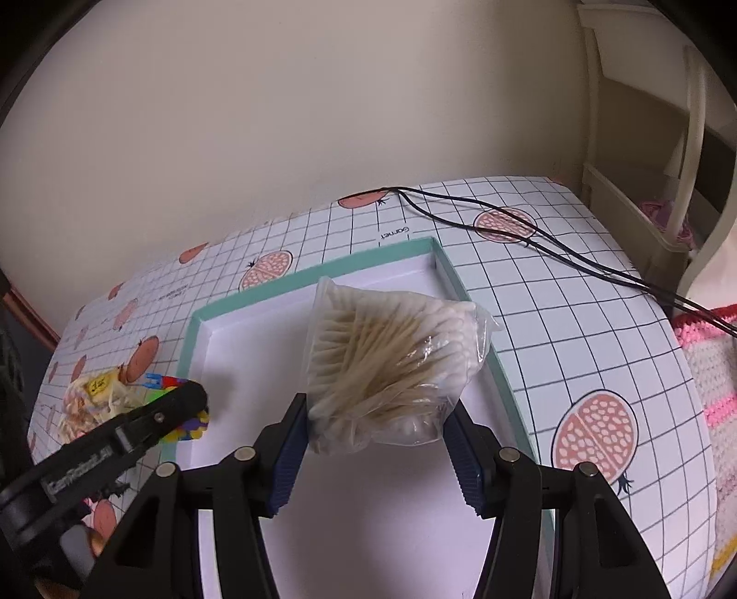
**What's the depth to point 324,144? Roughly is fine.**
~0.33 m.

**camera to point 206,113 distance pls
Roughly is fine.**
~0.27 m.

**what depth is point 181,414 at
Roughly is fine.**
~0.12 m.

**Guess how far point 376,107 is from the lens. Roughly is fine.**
~0.29 m.

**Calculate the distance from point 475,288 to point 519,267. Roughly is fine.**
~0.05 m.

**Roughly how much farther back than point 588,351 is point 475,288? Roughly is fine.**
~0.06 m.

